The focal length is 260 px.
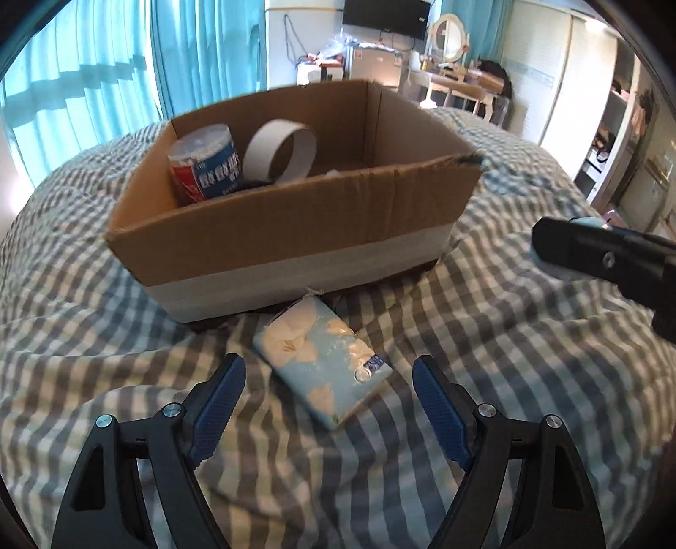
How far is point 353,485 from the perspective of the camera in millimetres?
115

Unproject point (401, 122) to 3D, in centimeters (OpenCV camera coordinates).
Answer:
(6.5, -14.9, 19.1)

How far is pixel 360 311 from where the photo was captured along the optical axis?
0.189 m

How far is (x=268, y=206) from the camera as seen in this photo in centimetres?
10.7

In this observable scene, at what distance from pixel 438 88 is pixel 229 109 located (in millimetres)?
2007

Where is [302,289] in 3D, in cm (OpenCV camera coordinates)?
(-1.6, 0.0, 16.4)

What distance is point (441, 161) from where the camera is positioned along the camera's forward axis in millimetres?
112

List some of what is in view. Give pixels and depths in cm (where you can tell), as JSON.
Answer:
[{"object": "white tape ring", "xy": [281, 152]}, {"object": "cardboard box", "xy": [295, 249], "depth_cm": 13.2}, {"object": "red-and-blue can", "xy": [209, 167], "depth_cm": 18.3}, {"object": "light-blue tissue pack", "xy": [323, 365], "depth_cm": 14.5}]

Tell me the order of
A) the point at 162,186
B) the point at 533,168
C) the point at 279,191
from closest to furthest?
the point at 279,191, the point at 162,186, the point at 533,168

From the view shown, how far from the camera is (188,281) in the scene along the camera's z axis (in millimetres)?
129

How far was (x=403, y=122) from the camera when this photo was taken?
18.8 centimetres

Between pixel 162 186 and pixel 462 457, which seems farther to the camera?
pixel 162 186

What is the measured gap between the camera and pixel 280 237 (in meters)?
0.123

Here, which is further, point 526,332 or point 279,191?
point 526,332

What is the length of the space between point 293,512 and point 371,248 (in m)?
0.147

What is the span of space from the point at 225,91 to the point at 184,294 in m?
2.295

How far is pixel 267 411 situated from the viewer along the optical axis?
13.0 centimetres

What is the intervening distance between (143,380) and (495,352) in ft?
0.725
